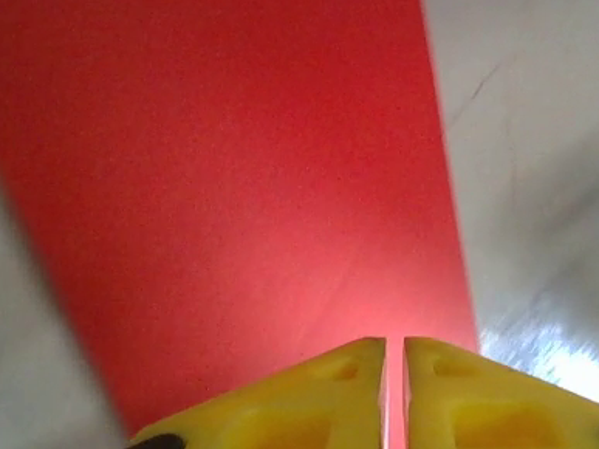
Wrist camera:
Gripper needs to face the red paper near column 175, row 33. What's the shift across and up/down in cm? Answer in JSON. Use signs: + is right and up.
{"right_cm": -3.8, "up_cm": 4.3}
